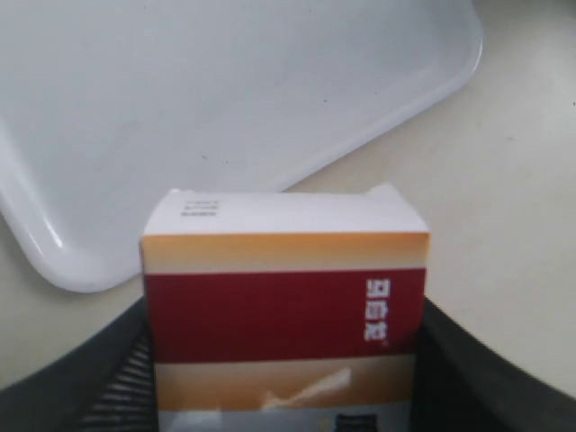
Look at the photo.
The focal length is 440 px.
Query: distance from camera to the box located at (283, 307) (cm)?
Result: 9.0 cm
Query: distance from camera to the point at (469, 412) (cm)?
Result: 7.2 cm
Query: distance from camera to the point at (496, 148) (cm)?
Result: 24.8 cm
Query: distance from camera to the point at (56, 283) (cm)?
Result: 21.7 cm
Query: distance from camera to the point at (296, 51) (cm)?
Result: 23.7 cm
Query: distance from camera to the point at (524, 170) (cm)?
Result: 25.0 cm
